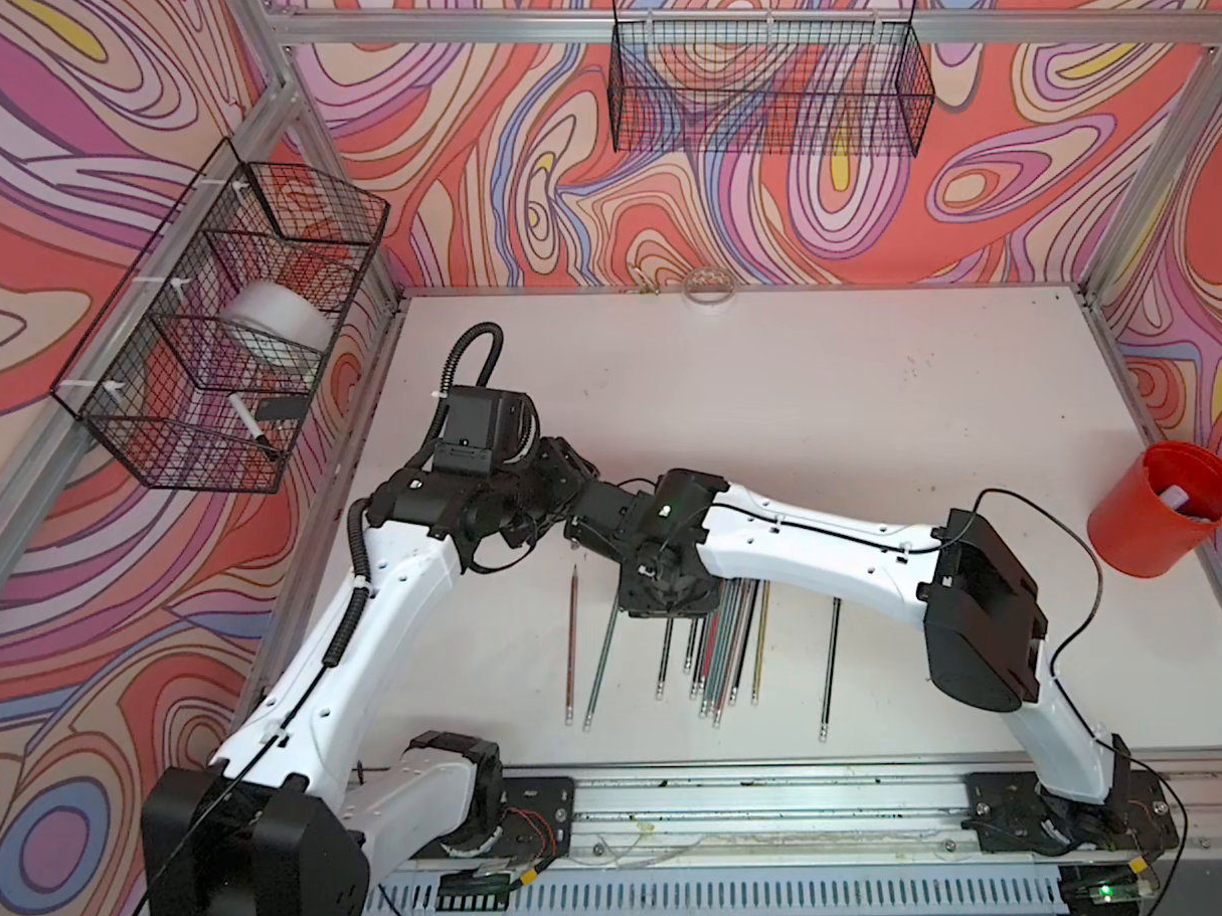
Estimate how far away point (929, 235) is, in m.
1.193
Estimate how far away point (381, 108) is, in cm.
100.8
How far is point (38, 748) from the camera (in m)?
0.610
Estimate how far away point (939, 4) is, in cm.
92.2
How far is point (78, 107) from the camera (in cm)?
65.5
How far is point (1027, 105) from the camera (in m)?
1.026
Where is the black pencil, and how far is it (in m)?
(834, 632), 0.871 m
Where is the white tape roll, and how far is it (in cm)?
(281, 310), 75.2 cm
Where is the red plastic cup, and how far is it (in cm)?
(1149, 521), 82.3 cm
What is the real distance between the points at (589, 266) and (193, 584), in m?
0.686
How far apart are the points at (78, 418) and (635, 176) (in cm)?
72.0
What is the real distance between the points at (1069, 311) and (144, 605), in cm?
129.3
